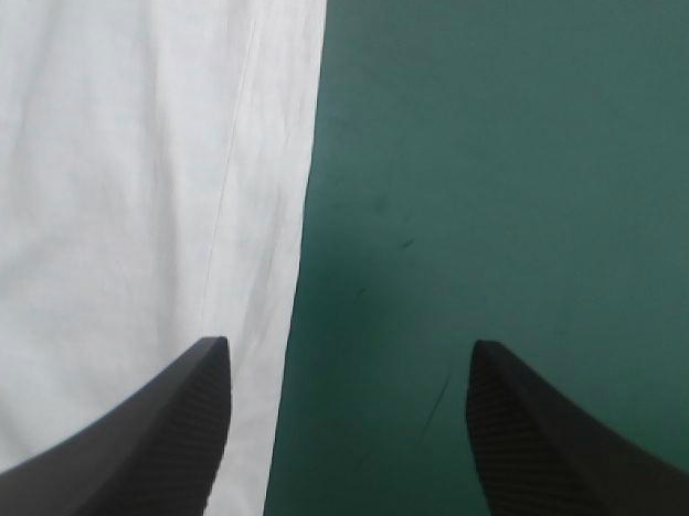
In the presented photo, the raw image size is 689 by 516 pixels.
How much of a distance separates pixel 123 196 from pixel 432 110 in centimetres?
15.4

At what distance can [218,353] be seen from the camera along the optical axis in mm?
110

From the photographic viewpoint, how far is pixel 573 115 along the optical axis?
268 millimetres

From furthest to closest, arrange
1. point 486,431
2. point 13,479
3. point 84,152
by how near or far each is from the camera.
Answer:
point 84,152
point 486,431
point 13,479

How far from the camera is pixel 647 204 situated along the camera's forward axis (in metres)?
0.272

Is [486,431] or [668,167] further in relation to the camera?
[668,167]

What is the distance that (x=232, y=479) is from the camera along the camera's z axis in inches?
10.50

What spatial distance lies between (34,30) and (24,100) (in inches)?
1.34

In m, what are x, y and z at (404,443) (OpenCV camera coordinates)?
(0.029, 0.091, 0.272)

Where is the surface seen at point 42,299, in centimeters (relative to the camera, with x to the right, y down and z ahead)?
(-14.0, 1.9, 25.5)

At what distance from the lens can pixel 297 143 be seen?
0.261m

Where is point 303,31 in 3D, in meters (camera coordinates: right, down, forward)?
(-0.020, -0.109, 0.259)

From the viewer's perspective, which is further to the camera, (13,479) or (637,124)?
(637,124)

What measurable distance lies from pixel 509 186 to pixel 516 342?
0.077 m

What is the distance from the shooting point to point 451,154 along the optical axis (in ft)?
0.876

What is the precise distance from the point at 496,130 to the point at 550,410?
0.202m

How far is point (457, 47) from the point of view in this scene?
0.264 meters

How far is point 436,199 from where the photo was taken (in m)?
0.268

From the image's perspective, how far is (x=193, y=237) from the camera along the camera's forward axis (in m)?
0.251

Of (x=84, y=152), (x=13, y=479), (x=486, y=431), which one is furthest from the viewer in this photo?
(x=84, y=152)

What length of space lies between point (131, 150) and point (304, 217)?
8.6cm

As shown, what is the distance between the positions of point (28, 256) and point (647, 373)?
303 millimetres
